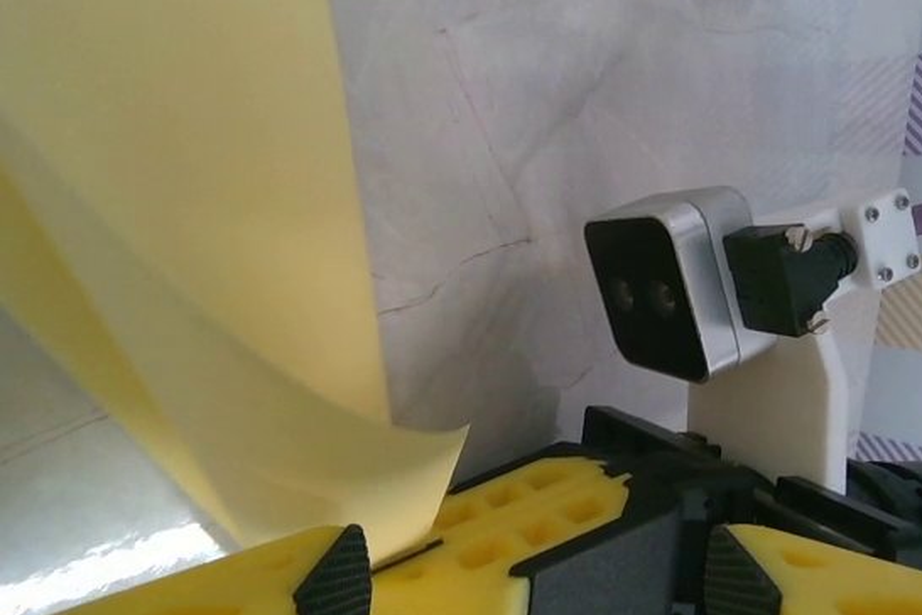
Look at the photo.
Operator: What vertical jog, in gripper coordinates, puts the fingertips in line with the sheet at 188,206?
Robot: The gripper should go 4.0 centimeters up.
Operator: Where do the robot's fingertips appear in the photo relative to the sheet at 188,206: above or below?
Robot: The robot's fingertips appear below the sheet at 188,206 in the photo.
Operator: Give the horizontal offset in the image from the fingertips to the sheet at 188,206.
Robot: About 5.8 centimeters left.
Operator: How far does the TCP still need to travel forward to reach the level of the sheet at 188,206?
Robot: It's 3.8 centimeters.
